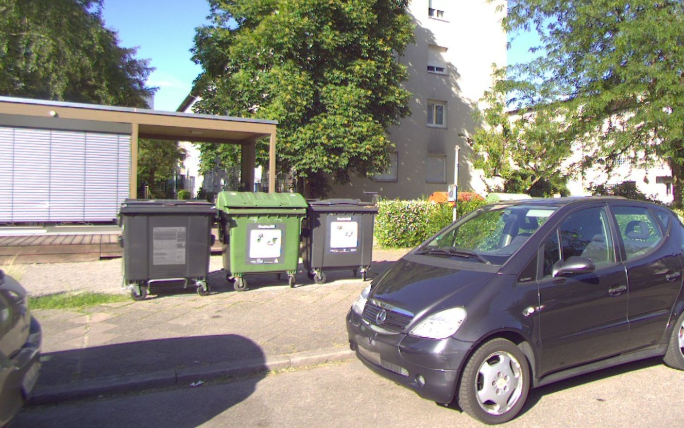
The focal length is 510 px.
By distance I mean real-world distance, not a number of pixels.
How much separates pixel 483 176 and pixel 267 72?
564 inches

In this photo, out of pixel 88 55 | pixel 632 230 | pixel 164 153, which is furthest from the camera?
pixel 164 153

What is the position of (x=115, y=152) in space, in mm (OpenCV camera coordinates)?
(-4956, -1316, 11645)

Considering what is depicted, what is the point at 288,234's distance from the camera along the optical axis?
7983 millimetres

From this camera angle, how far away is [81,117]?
11336 millimetres

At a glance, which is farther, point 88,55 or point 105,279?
point 88,55

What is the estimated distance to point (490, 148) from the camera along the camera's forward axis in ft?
77.9

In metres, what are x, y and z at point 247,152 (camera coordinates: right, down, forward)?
(-2.72, -1.72, 15.01)

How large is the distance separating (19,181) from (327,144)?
988 centimetres

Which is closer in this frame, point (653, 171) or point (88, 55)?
point (88, 55)

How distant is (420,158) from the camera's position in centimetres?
2595

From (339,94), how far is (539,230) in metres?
14.8

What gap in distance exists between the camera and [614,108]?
1763cm

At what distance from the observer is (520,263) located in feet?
12.3

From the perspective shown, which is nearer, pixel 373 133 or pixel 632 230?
pixel 632 230

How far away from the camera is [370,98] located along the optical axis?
20.3 m

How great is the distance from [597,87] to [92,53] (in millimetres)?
17623

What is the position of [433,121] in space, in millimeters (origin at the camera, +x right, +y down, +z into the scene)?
(4910, -4725, 26574)

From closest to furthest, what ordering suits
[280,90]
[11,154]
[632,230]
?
[632,230]
[11,154]
[280,90]

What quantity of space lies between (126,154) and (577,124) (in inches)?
612

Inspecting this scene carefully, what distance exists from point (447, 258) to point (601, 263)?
1.30m

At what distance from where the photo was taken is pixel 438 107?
2687 cm

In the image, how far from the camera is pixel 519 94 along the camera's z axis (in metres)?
16.6
